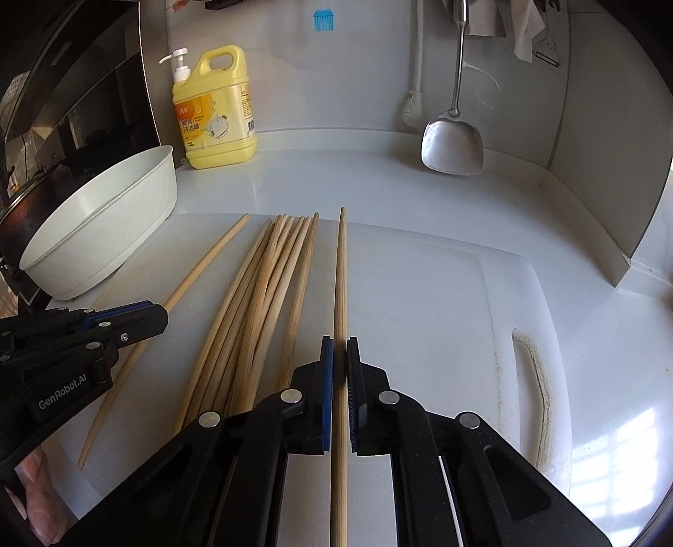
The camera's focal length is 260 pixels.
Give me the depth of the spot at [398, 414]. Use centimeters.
Close to 6.8cm.

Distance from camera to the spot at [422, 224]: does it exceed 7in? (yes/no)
Yes.

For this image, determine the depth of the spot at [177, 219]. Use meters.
I'd estimate 0.252m.

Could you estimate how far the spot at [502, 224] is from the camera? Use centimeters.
Depth: 24.7cm.

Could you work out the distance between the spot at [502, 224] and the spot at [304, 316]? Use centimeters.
Best guess: 24.4cm.

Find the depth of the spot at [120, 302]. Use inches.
Looks like 6.6in.

